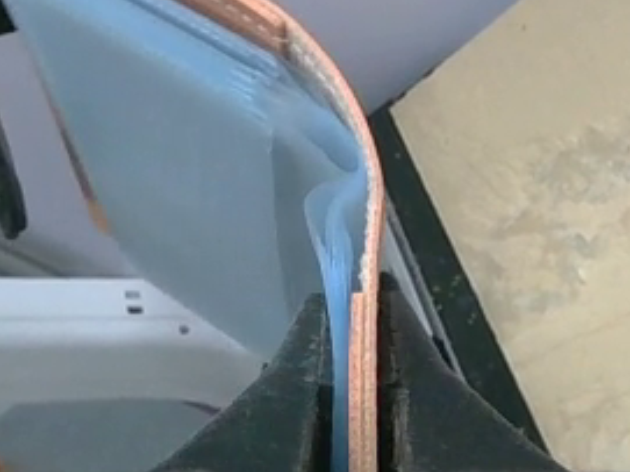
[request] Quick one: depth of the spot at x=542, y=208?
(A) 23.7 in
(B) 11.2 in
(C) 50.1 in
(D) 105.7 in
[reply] A
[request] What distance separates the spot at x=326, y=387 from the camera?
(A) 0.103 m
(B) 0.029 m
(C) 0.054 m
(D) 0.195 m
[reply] A
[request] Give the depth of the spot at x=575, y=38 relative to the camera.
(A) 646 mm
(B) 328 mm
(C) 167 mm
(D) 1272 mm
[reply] A
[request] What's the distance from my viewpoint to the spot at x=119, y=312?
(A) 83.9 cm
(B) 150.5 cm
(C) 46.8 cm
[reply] C
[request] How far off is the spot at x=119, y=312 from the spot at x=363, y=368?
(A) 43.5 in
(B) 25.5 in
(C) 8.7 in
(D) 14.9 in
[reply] D
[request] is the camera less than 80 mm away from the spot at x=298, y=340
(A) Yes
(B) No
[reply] B
